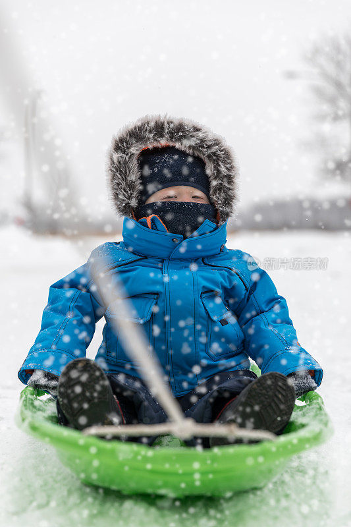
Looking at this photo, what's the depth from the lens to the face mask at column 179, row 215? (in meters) 1.359 m.
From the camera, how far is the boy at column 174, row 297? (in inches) 50.5 in.
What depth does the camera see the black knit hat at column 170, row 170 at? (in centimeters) 141.1 cm.
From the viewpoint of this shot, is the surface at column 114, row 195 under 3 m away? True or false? True.
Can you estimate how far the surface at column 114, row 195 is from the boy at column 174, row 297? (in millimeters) 314 mm.
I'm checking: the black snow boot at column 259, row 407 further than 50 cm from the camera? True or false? True.
